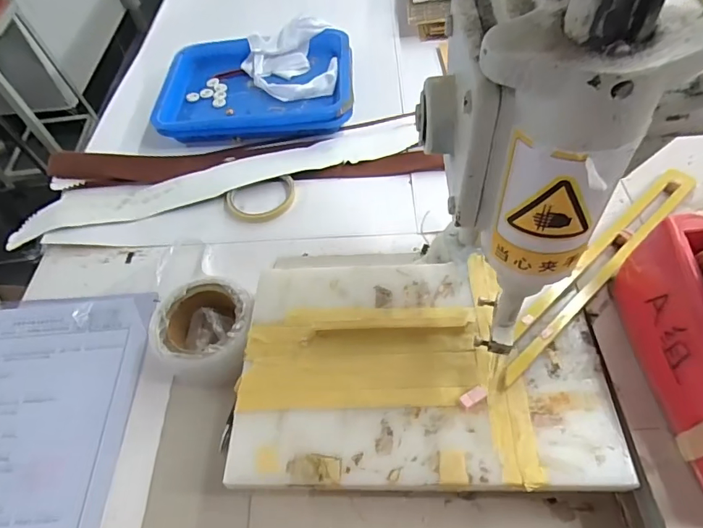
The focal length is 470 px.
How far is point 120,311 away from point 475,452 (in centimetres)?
40.0

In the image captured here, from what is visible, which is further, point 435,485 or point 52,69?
point 52,69

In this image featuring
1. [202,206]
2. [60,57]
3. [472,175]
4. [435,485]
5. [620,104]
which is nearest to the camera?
[620,104]

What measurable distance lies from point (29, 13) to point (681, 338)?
182.8 cm

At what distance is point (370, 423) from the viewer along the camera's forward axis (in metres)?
0.373

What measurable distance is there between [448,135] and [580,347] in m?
0.243

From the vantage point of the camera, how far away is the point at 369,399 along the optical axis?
1.267ft

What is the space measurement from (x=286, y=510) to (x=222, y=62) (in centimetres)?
64.9

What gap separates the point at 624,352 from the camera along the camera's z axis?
0.386m

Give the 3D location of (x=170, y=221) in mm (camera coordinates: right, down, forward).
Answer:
(-225, -53, 589)

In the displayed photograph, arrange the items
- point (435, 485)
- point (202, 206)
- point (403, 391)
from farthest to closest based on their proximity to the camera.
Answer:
point (202, 206) > point (403, 391) > point (435, 485)

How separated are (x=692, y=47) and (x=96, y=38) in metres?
2.129

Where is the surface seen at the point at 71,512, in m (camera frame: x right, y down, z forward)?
(-0.238, 0.211, 0.401)

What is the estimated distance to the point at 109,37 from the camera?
75.53 inches

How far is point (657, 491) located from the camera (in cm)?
32.7

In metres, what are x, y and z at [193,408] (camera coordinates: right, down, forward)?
(-0.149, 0.137, 0.447)

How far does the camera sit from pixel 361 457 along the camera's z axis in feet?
1.176

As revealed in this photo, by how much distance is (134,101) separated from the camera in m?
0.725

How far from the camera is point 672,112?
0.245m

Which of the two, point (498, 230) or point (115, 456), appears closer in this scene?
point (498, 230)

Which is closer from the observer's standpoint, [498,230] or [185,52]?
[498,230]

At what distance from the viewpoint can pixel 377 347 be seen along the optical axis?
16.09 inches

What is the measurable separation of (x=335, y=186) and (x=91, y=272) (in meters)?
0.312
